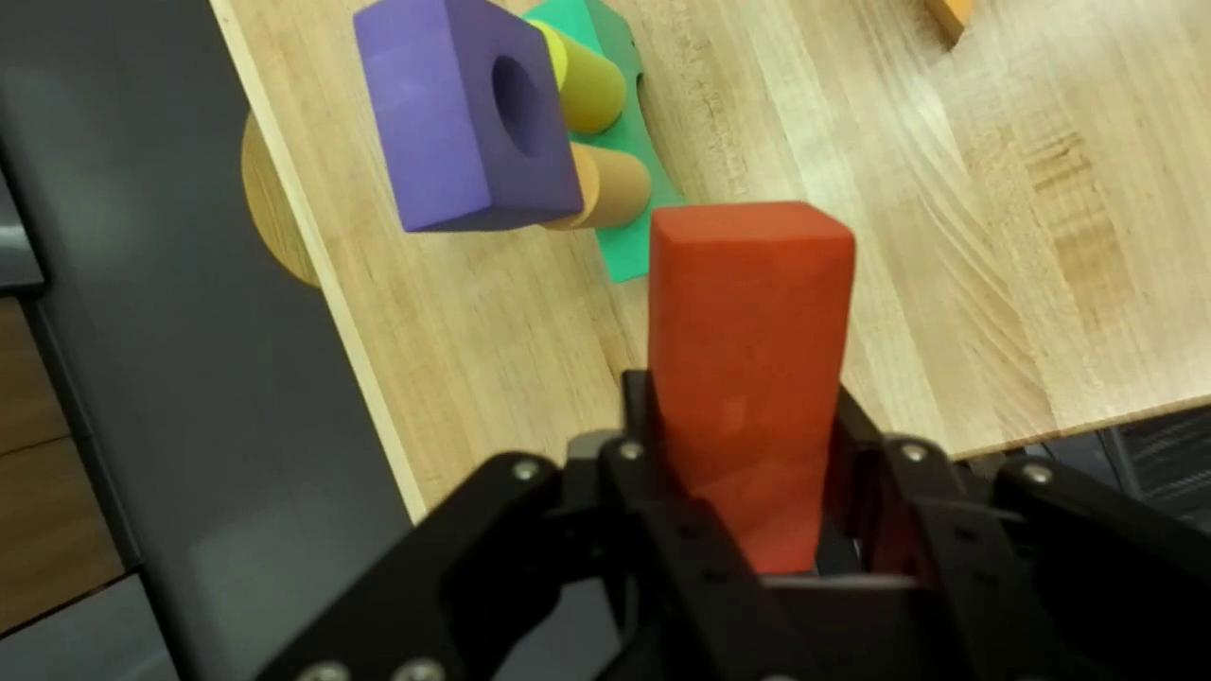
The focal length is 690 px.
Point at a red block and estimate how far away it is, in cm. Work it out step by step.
Location: (748, 360)
Edge pixels: (654, 386), (839, 389)
Span in pixels = √((839 − 654)² + (389 − 386)²) = 185 px
Real span ≈ 3.8 cm
Distance = focal length × real span / span in pixels = 690 × 3.8 / 185 = 14.2 cm
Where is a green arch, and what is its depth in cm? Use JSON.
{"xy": [633, 252], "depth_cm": 36.6}
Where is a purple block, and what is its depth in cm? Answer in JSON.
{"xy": [427, 113], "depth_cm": 22.4}
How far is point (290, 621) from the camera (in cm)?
211.3
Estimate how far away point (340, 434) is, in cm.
190.8
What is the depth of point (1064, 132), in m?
0.353
